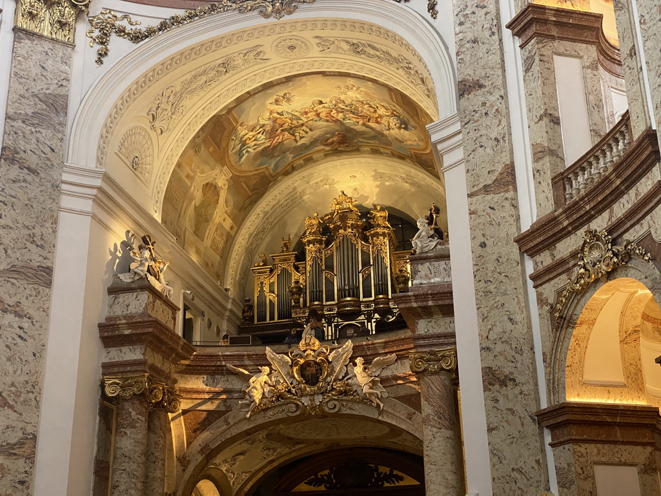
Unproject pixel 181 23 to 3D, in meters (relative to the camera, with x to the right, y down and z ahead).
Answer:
(-2.36, -3.55, 13.90)

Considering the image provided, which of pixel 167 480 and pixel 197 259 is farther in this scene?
pixel 197 259

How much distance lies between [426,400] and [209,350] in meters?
4.41

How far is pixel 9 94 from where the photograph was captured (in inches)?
498

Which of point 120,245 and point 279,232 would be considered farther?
point 279,232

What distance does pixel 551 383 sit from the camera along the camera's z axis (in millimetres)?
8891

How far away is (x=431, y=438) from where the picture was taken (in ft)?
37.4

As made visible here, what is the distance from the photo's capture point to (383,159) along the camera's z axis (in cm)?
1831

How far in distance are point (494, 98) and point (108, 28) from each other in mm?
6581

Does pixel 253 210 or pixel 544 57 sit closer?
pixel 544 57

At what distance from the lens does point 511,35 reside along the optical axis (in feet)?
35.3

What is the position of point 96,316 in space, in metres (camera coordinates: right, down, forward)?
(-3.40, 1.00, 12.77)

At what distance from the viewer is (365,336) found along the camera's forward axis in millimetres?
14344

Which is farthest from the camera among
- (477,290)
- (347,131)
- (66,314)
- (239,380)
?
(347,131)

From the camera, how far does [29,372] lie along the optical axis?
1155cm

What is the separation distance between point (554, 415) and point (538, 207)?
234 centimetres

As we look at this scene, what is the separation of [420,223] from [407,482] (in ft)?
22.9

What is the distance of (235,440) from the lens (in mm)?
14477

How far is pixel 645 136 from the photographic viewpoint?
24.8 feet

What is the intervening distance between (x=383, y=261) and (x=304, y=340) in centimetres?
285

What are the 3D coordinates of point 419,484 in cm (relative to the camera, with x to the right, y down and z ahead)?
(175, 462, 1719)

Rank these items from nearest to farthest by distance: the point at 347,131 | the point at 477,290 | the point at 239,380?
1. the point at 477,290
2. the point at 239,380
3. the point at 347,131

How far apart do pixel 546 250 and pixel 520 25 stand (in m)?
2.94
